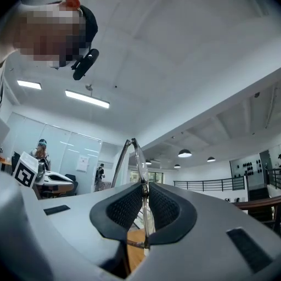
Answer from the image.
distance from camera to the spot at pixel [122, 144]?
approx. 317 cm
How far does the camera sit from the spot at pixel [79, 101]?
approx. 250 cm
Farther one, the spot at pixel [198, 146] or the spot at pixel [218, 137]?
the spot at pixel [198, 146]
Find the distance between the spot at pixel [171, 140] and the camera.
approx. 500 cm
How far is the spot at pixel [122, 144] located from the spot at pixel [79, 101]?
approx. 227 cm
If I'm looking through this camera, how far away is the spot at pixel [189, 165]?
approx. 662 cm
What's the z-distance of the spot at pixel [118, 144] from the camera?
approx. 310 cm
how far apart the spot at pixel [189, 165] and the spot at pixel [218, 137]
approx. 369 cm
